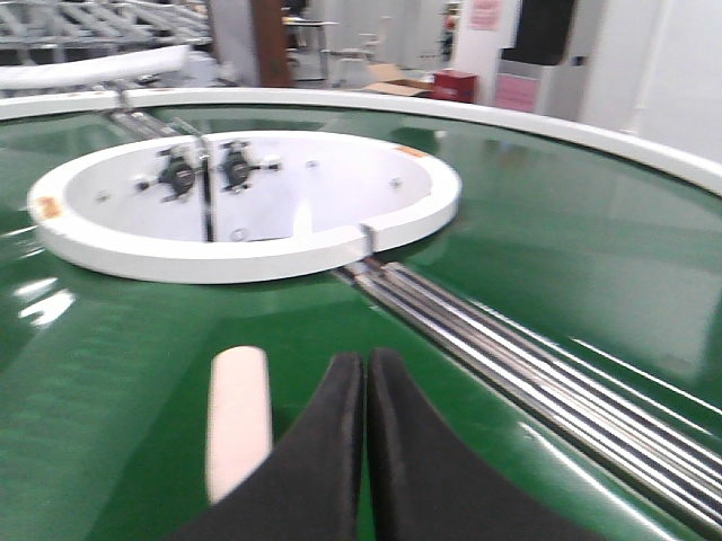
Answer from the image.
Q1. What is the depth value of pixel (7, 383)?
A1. Maybe 47.0 cm.

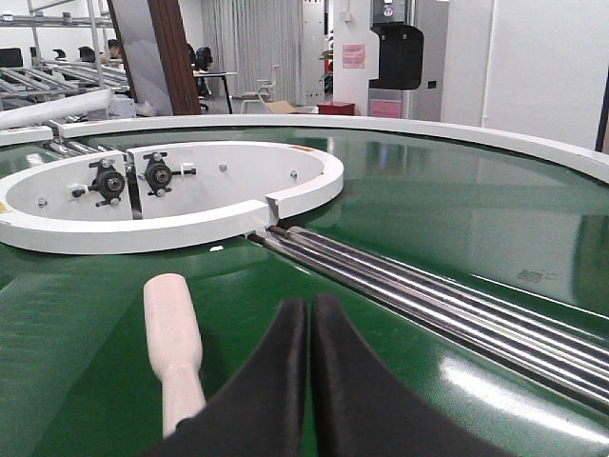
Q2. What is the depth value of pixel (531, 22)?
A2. Maybe 315.4 cm.

